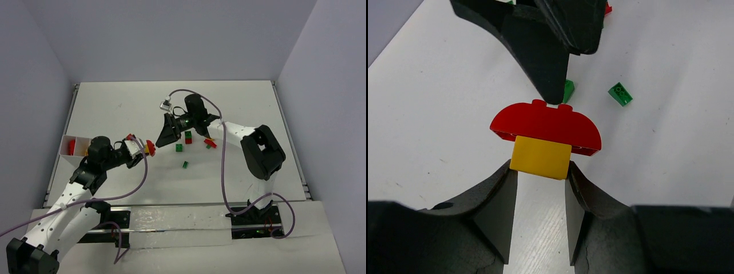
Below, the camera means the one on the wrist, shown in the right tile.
### Not the length, the width: how wide is the yellow lego seen at <539, 158>? Reply in plain English.
Close to 1.9 cm.

### Longest side of the yellow lego seen at <539, 158> — how long? Reply in plain English.
My estimate is 3.1 cm.

### Can you tell how far the red curved lego seen at <545, 127> is from the camera? Reply in plain English.
Maybe 12.4 cm.

### Checking: how far is the yellow lego seen at <539, 158> from my camera right now? Reply in plain English.
12.1 cm, roughly.

